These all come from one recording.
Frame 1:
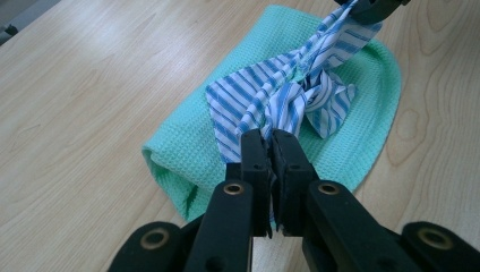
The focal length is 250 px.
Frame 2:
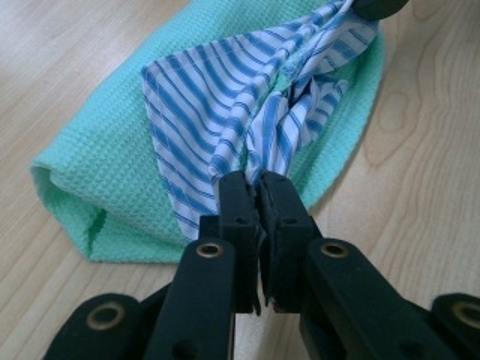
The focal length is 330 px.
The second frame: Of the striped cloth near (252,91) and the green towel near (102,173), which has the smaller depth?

The green towel.

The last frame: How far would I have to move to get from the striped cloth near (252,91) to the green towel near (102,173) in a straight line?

2.8 inches.

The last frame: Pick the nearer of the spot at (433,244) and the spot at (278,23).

The spot at (433,244).

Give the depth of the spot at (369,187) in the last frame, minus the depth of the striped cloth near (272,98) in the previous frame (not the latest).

1.0 inches.

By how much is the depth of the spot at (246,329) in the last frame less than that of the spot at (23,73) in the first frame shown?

6.3 inches.

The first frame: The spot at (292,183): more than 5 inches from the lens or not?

No.

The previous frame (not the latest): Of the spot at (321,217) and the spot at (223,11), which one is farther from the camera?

The spot at (223,11).

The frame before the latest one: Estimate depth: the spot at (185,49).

9.5 inches.

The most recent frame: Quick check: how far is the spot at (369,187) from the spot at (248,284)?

3.2 inches.

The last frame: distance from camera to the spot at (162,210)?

4.4 inches.

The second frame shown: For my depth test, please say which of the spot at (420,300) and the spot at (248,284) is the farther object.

The spot at (420,300).

